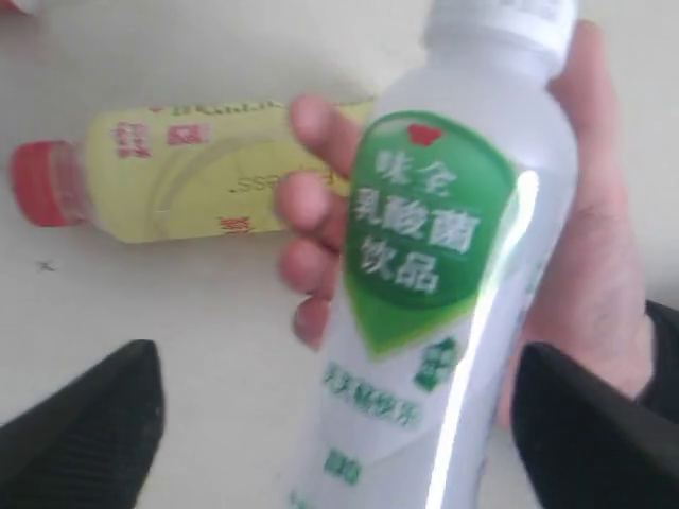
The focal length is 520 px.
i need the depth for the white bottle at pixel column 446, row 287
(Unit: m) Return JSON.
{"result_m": 0.107}
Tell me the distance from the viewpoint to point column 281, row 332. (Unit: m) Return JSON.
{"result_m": 0.299}
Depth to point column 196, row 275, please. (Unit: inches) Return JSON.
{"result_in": 11.6}
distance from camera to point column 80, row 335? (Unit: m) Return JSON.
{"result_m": 0.290}
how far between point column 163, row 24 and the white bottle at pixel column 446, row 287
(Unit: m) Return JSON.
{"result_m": 0.253}
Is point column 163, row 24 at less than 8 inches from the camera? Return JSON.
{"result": false}
